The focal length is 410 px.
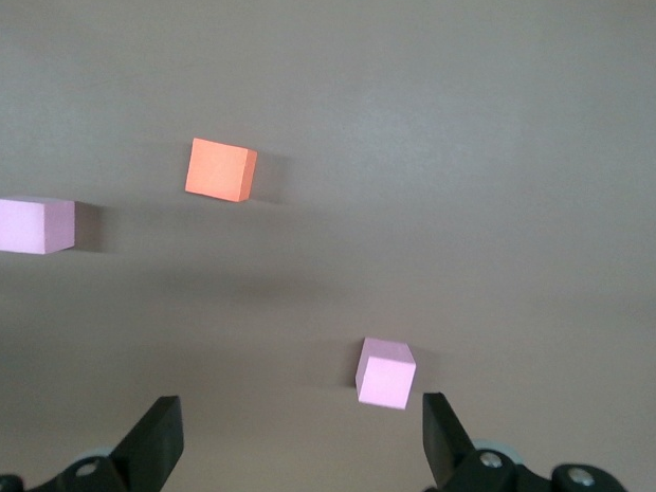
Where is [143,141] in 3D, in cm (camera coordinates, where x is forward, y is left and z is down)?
(50.8, 22.9, -13.0)

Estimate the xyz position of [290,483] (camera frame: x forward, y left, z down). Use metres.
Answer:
(0.596, 0.055, 0.350)

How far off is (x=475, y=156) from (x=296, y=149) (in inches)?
8.75

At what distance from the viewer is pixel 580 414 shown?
22.51 inches

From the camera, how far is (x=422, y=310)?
54.6cm

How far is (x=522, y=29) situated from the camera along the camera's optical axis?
48.0cm

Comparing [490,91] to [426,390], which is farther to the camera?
[426,390]

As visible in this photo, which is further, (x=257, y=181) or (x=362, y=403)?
(x=362, y=403)

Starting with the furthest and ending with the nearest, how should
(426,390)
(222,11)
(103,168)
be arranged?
1. (426,390)
2. (103,168)
3. (222,11)

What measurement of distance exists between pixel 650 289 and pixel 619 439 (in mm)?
225

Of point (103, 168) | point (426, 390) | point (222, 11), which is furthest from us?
point (426, 390)

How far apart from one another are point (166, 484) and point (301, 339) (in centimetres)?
30.6

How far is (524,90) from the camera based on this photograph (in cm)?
49.2

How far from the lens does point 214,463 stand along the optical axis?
23.27 inches

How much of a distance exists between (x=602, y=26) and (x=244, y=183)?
0.46 meters

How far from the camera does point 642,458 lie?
58.4 centimetres

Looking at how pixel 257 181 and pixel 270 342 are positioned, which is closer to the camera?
pixel 257 181

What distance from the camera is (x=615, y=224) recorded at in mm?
521

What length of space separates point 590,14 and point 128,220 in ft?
2.02

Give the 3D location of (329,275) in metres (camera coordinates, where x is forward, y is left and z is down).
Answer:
(0.538, -0.002, 0.039)

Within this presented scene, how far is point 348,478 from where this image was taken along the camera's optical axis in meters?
0.59

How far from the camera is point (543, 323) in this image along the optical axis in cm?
54.7

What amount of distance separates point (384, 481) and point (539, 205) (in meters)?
0.45
